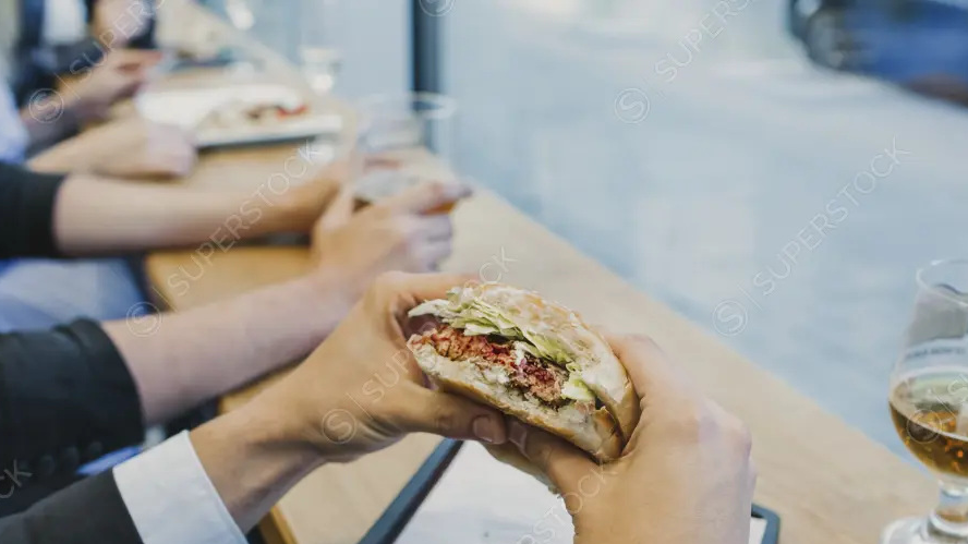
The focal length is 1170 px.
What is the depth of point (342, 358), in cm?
59.6
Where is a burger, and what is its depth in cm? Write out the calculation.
Position in the image: (529, 364)
Opposite edges: (418, 306), (637, 422)
Apparent size = √((637 - 418)² + (422 - 306)²) = 248 px
Physical size ≈ 11.9 cm
Distance = focal length · physical size / apparent size = 1170 · 11.9 / 248 = 56.1 cm
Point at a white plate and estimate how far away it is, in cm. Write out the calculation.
Position in the image: (234, 134)
Opposite edges: (136, 105), (341, 123)
Apparent size = √((341 - 136)² + (123 - 105)²) = 206 px
Physical size ≈ 21.9 cm
Distance = focal length · physical size / apparent size = 1170 · 21.9 / 206 = 124.4 cm
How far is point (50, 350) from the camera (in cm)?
71.3
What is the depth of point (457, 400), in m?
0.565
